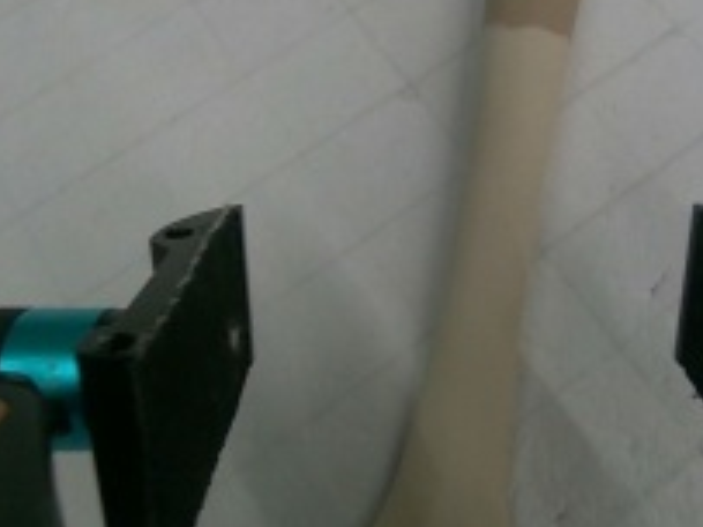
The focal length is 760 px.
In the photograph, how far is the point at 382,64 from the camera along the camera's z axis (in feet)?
0.449

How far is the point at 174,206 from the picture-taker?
0.132 meters

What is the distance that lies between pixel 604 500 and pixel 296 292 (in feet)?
0.191

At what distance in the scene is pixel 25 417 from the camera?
0.066m

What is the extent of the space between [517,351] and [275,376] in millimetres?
39

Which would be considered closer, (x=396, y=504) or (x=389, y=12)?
(x=396, y=504)

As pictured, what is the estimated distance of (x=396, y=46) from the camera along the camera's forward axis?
137mm

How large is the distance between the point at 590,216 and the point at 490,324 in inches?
1.01

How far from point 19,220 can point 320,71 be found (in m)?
0.059

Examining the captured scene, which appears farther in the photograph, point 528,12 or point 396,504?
point 528,12

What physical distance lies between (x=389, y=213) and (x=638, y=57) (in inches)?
2.14

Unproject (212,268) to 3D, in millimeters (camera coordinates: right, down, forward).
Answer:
(-16, 1, 88)

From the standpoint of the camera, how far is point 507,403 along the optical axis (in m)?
0.119

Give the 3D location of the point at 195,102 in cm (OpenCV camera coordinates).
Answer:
(-2.8, -2.9, 13.8)

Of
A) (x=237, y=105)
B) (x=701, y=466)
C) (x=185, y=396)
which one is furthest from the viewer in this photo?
(x=237, y=105)

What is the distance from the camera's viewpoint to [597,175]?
12.8cm

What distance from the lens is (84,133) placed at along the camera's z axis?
138 mm

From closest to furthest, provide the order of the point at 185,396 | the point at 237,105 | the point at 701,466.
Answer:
the point at 185,396 → the point at 701,466 → the point at 237,105

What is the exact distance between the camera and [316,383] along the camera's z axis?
122 millimetres

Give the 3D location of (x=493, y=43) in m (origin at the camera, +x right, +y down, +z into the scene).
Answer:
(0.026, -0.041, 0.136)

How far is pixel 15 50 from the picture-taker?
144 mm

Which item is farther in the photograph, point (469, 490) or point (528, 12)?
point (528, 12)

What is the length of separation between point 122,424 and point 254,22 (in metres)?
0.095
